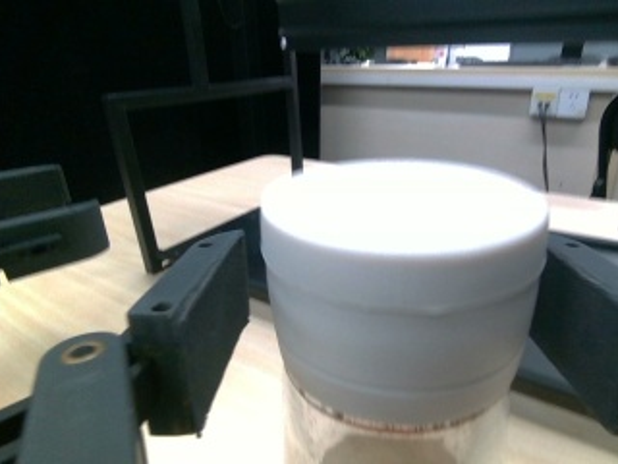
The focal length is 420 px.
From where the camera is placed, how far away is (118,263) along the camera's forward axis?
1.517ft

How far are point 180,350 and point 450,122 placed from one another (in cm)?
166.7

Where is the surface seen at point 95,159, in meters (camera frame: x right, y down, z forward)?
(-0.648, -0.222, 1.347)

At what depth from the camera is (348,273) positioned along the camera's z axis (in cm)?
6.8

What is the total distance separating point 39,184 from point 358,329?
0.34 m

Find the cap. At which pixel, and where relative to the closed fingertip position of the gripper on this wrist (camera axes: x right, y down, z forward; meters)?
(402, 254), offset (-0.003, -0.003, -0.038)

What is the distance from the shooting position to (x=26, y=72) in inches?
45.47

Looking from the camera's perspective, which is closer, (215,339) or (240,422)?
(215,339)

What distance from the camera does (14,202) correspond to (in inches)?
12.93

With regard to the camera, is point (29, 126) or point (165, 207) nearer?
point (165, 207)

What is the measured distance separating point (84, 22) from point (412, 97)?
1110 mm

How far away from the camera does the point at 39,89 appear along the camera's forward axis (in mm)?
1188

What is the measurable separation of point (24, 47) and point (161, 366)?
4.489 ft

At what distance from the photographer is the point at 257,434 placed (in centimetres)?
25.1

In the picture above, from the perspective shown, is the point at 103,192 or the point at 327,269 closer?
the point at 327,269

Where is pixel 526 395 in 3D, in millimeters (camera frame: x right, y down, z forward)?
(138, 104, 254)

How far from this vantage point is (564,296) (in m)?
0.08

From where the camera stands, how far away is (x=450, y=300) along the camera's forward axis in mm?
77
